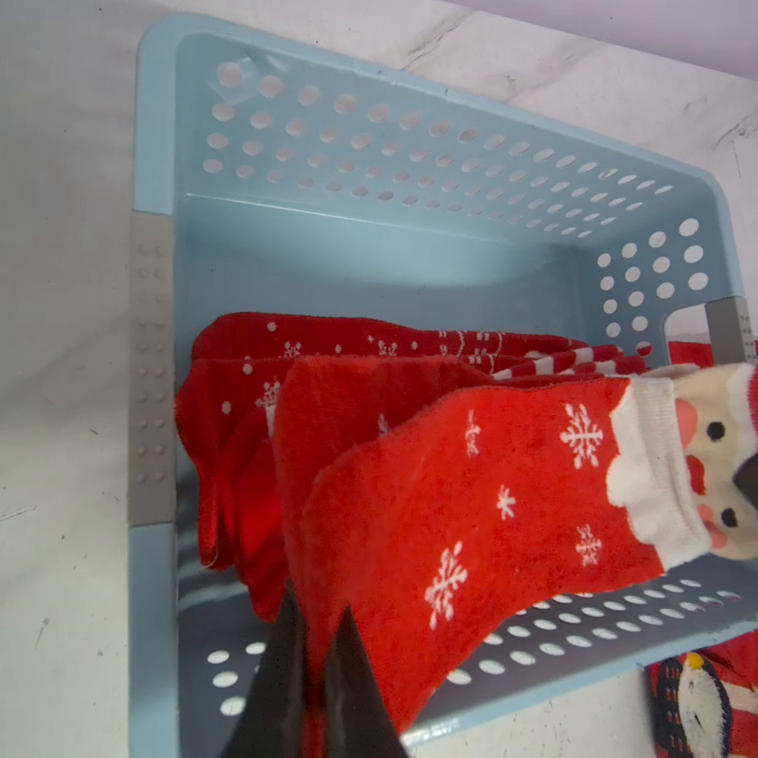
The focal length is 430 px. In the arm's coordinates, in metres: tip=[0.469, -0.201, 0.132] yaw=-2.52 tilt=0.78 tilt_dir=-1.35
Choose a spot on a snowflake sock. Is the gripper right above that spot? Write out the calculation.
Snowflake sock: pixel (525, 496)
Where the gripper would land: (252, 560)
Gap right in the image: about 0.095 m
Gap up in the image: about 0.022 m
Image right, in the arm's axes = (cos(yaw), sin(yaw)) = (cos(-2.52), sin(-2.52)) = (-0.813, -0.582)
Image up, in the arm's axes = (-sin(yaw), cos(yaw)) = (0.582, -0.813)
Move = gap right * image right + gap up * image up = 0.095 * (-0.813, -0.582) + 0.022 * (0.582, -0.813) = (-0.064, -0.073) m
New position = tip + move = (0.469, -0.201) + (-0.064, -0.073) = (0.405, -0.274) m
Length of the move = sqrt((-0.064)^2 + (-0.073)^2) = 0.097 m
Lined up (within 0.02 m)? 0.097 >= 0.02, so no
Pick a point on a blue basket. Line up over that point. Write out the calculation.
Blue basket: pixel (340, 187)
Where the gripper would land: (252, 560)
Gap right in the image: about 0.039 m
Gap up in the image: about 0.163 m
Image right, in the arm's axes = (cos(yaw), sin(yaw)) = (cos(-2.52), sin(-2.52)) = (-0.813, -0.582)
Image up, in the arm's axes = (-sin(yaw), cos(yaw)) = (0.582, -0.813)
Move = gap right * image right + gap up * image up = 0.039 * (-0.813, -0.582) + 0.163 * (0.582, -0.813) = (0.063, -0.155) m
New position = tip + move = (0.469, -0.201) + (0.063, -0.155) = (0.532, -0.356) m
Length of the move = sqrt(0.063^2 + (-0.155)^2) = 0.167 m
Lined up before the move (within 0.02 m)? 0.167 >= 0.02, so no
